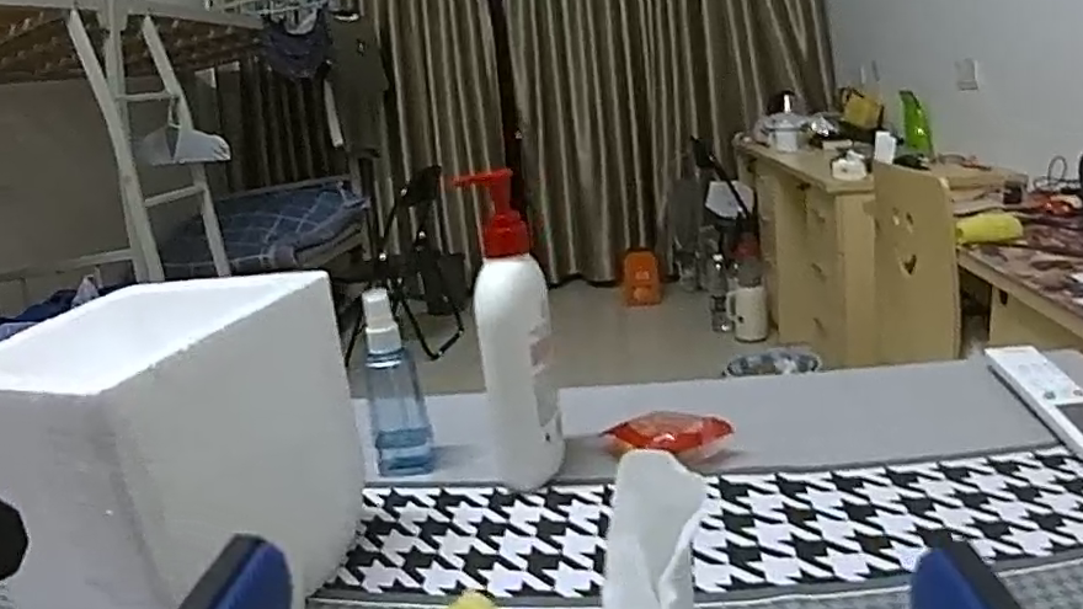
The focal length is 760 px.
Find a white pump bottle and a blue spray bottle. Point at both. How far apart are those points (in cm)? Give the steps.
White pump bottle: pixel (517, 353), depth ≈ 45.3 cm
Blue spray bottle: pixel (390, 388), depth ≈ 50.2 cm
Offset in the image plane ≈ 9.7 cm
Depth offset = 50.2 - 45.3 = 4.9 cm
Distance = √(offset in the image plane² + depth offset²) = √(9.7² + 4.9²) = 10.9 cm
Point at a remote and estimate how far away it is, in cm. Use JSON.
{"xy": [1060, 405], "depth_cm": 46.3}
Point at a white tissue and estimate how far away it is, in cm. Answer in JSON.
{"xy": [655, 583], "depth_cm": 21.6}
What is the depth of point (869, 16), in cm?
292.2
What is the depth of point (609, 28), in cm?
369.4
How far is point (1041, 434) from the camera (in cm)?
46.7
